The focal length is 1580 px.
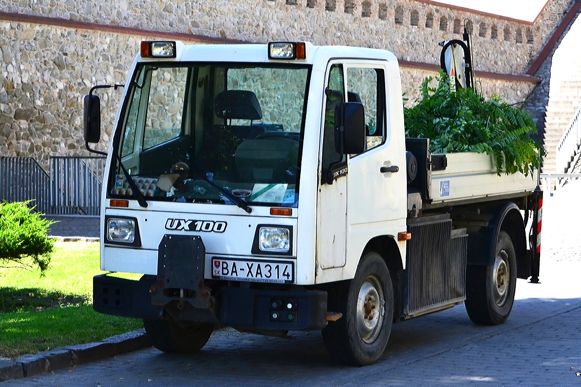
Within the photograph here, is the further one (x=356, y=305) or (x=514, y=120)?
(x=514, y=120)

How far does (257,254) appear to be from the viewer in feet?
34.8

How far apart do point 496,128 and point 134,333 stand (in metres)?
4.31

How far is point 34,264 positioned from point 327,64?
7.44 metres

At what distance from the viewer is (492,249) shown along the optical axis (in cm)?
1490

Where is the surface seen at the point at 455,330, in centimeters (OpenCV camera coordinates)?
(156, 130, 1499)

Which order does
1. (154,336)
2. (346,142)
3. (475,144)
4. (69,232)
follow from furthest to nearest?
1. (69,232)
2. (475,144)
3. (154,336)
4. (346,142)

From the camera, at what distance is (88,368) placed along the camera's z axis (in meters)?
11.9

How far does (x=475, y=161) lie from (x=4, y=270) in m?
7.93

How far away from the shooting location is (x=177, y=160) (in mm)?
11353

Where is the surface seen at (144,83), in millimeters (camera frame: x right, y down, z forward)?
(-1080, -819, 11735)

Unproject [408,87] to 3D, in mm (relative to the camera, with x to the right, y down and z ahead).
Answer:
(4374, -3914, 58549)

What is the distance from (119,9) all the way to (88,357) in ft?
98.5

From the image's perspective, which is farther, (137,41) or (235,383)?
(137,41)

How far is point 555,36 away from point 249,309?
6428cm

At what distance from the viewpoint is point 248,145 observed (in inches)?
436

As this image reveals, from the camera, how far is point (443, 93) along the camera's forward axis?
630 inches

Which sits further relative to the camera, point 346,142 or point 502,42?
point 502,42

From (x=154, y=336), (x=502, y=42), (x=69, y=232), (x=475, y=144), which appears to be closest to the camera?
(x=154, y=336)

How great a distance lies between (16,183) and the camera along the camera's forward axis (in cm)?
3561

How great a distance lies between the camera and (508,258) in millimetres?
15866

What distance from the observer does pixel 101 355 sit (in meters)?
12.5

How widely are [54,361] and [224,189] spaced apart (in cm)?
202
